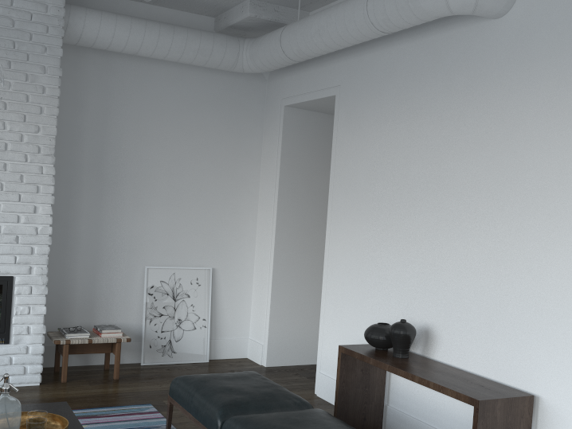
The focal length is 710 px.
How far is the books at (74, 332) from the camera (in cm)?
577.5
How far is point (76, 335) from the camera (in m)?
5.772
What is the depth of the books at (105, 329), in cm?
592.9
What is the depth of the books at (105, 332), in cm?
592.3
